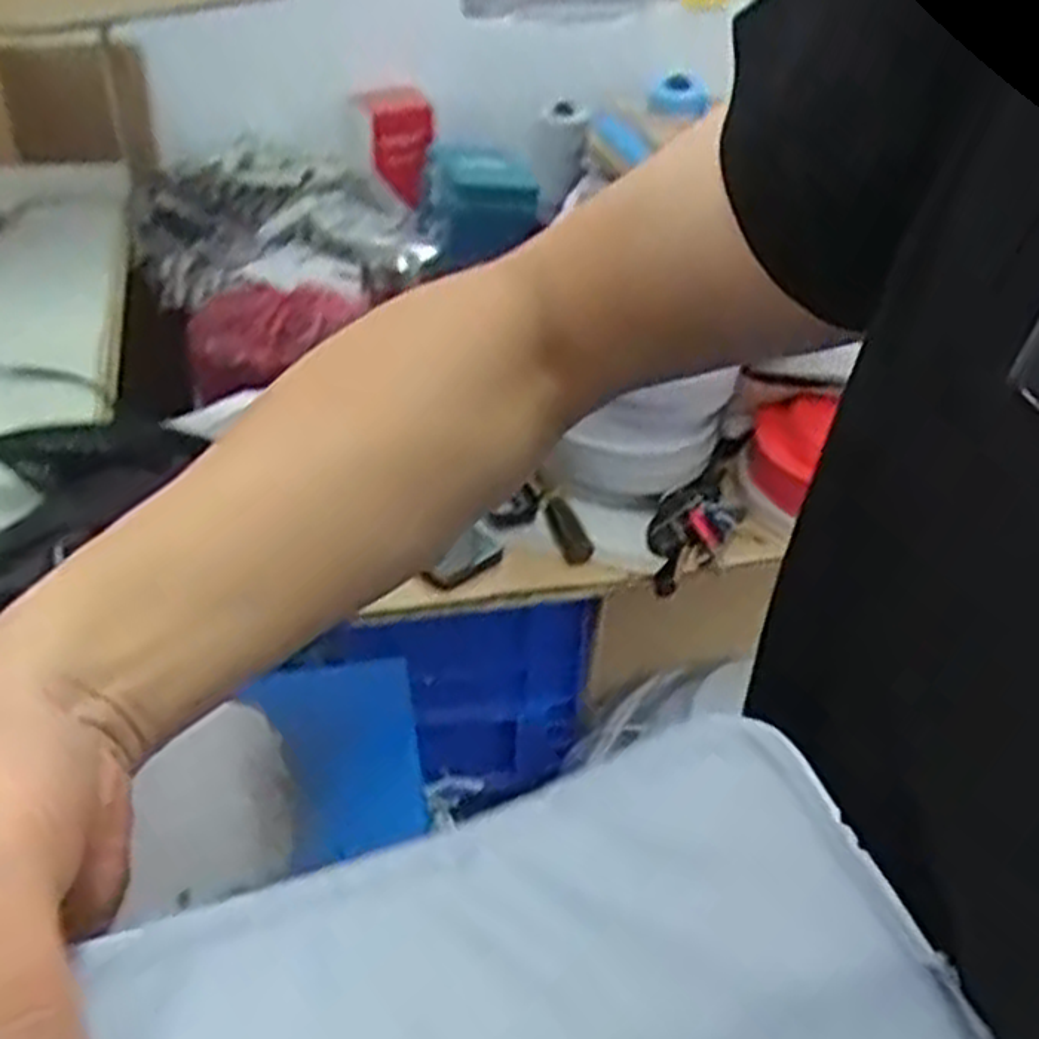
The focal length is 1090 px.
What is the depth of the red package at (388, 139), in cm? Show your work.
Edge pixels: (410, 86), (411, 209)
Actual size ≈ 16.1 cm
Apparent size = √((411 - 410)² + (209 - 86)²) = 123 px
Distance from the camera = focal length × actual size / apparent size = 1090 × 16.1 / 123 = 142.7 cm
